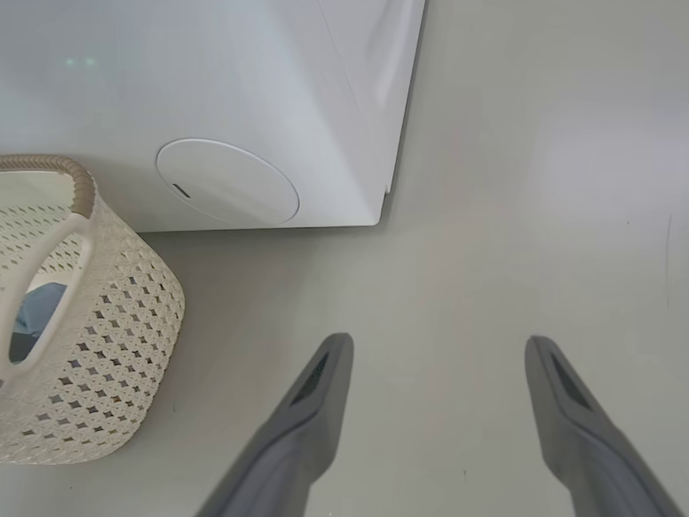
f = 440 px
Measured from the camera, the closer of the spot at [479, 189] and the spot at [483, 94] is the spot at [479, 189].
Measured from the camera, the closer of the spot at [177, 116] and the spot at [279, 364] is the spot at [177, 116].
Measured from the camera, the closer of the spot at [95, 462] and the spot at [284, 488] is the spot at [284, 488].
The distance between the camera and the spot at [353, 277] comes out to 39.2 cm.
